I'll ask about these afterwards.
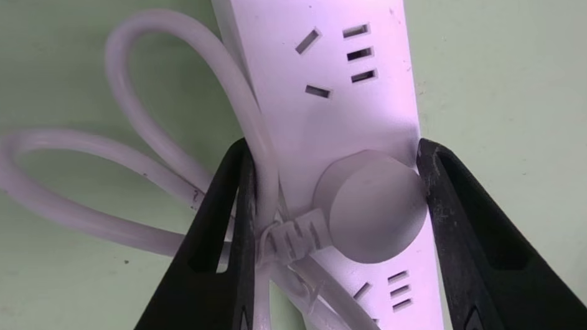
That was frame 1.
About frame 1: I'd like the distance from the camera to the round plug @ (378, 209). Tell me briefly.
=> It's about 128 millimetres away.
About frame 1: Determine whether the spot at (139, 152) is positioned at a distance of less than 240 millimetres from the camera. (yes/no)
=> yes
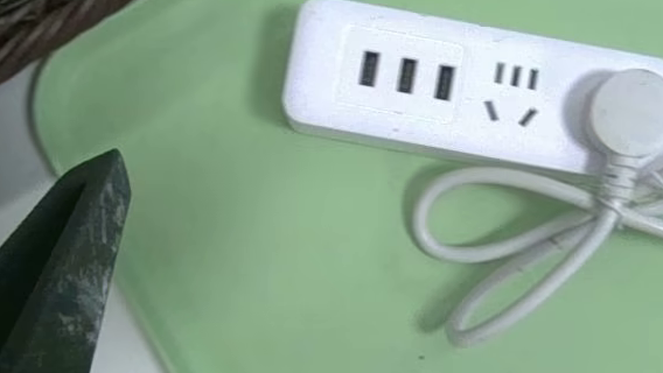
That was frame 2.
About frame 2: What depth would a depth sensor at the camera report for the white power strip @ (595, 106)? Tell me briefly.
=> About 264 millimetres from the camera.
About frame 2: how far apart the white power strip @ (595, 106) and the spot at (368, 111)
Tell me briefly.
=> I'd say 81 millimetres.
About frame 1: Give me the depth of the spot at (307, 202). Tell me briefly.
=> About 137 millimetres from the camera.
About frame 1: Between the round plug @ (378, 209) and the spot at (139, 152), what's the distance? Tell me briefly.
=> It's about 86 millimetres.
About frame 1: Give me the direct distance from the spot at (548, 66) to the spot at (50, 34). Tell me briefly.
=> About 196 millimetres, straight-line.
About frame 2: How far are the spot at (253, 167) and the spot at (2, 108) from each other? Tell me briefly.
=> That's roughly 107 millimetres.
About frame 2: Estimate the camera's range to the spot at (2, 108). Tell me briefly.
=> Roughly 315 millimetres.
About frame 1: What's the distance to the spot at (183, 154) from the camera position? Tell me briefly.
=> I'd estimate 149 millimetres.
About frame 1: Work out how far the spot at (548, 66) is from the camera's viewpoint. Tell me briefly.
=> Close to 170 millimetres.
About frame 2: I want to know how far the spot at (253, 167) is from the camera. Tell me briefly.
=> It's 310 millimetres away.
